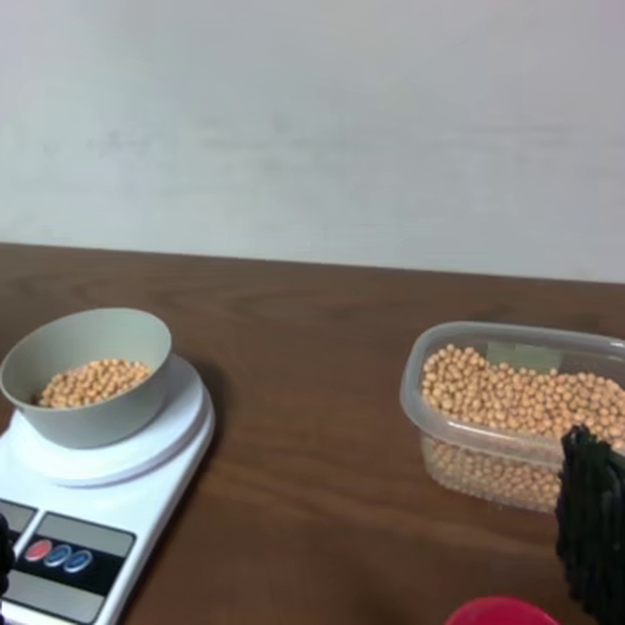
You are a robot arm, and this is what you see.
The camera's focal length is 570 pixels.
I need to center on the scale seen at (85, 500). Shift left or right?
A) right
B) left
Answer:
B
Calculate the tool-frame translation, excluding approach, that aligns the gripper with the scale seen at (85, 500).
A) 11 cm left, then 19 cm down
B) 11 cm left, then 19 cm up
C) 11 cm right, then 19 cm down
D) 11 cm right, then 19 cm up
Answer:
A
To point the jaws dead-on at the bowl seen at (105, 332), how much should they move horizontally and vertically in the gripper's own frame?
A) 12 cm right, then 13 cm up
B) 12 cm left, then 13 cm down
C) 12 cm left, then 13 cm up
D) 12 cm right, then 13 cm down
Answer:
B
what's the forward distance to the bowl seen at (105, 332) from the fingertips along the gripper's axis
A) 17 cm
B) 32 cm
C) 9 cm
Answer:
B
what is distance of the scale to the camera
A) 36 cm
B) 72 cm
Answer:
A
